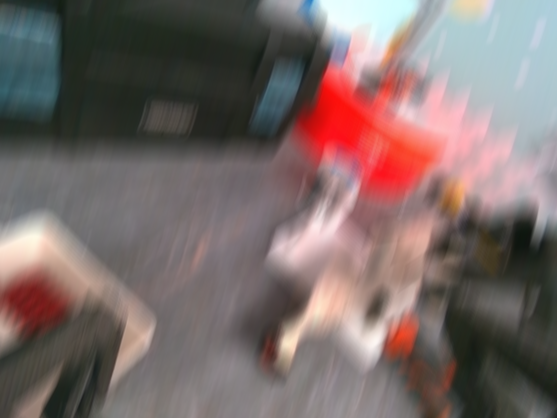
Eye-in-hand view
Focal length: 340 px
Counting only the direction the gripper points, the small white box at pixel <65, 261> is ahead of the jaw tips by 115 mm.
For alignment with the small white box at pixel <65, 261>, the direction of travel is left.
